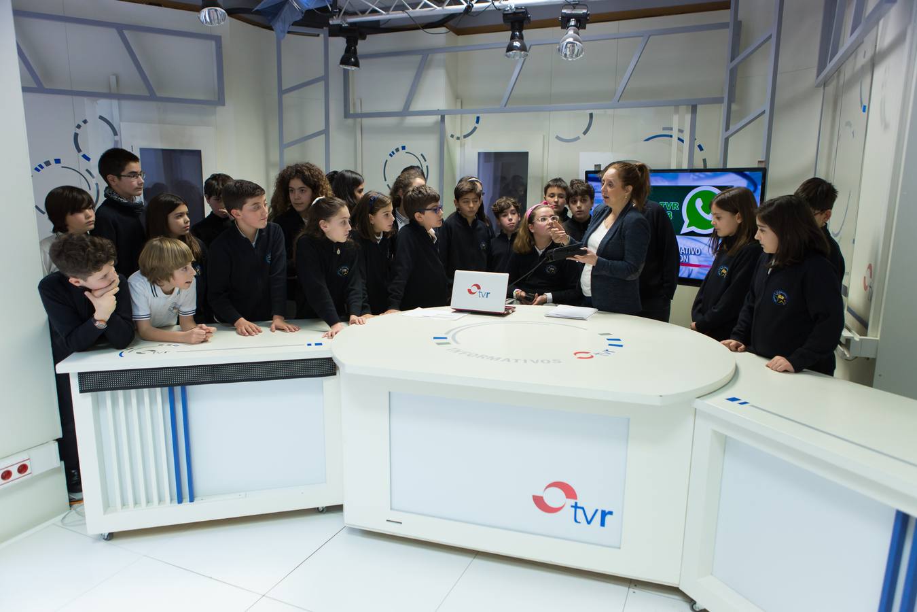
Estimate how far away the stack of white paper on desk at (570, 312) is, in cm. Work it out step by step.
Edge pixels: (549, 310), (593, 314)
Physical span ~ 22.7 cm
Apparent span = sqrt((593 - 549)**2 + (314 - 310)**2) = 44 px
Focal length ~ 560 px
Distance from the camera = focal length * physical span / apparent span = 560 * 22.7 / 44 = 288.9 cm
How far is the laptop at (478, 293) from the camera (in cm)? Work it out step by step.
Edge pixels: (450, 302), (514, 306)
Physical span ~ 33.1 cm
Apparent span = sqrt((514 - 450)**2 + (306 - 302)**2) = 64 px
Distance from the camera = focal length * physical span / apparent span = 560 * 33.1 / 64 = 289.6 cm
